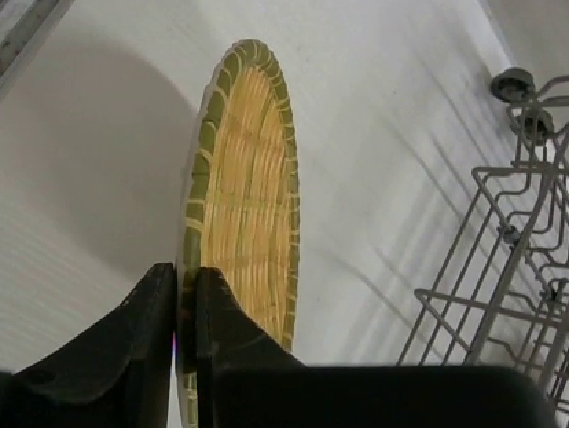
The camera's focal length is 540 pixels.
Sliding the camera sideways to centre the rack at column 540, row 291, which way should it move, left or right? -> right
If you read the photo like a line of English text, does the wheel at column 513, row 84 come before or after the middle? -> after
